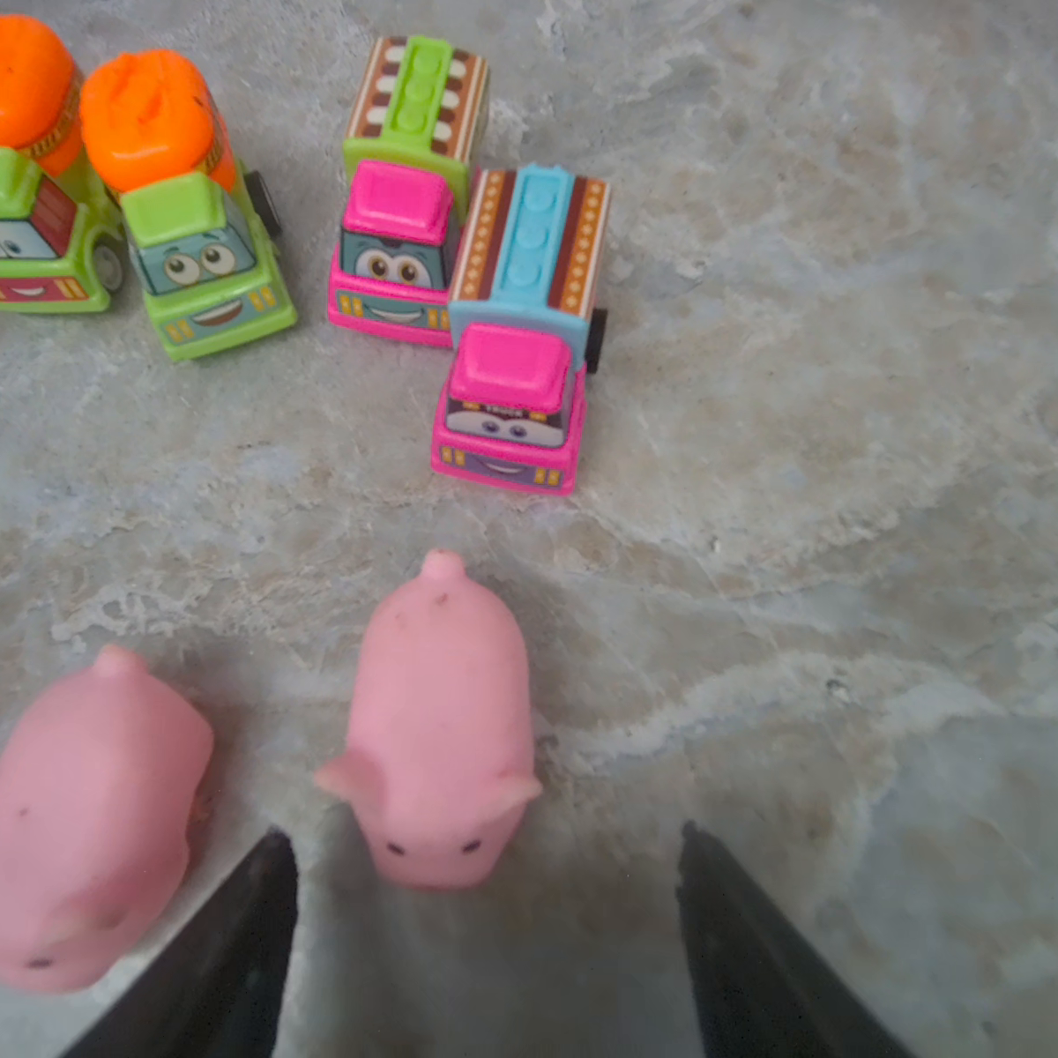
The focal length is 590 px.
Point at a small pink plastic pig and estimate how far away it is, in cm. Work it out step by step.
Position in the image: (59, 872)
Edges: (0, 757), (161, 909)
Size in pixels = √((161 - 0)² + (909 - 757)²) = 221 px
Physical size ≈ 3.4 cm
Depth = focal length · physical size / size in pixels = 590 · 3.4 / 221 = 9.1 cm
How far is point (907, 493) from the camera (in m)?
0.122
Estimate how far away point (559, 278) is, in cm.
10.2
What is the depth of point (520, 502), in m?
0.126
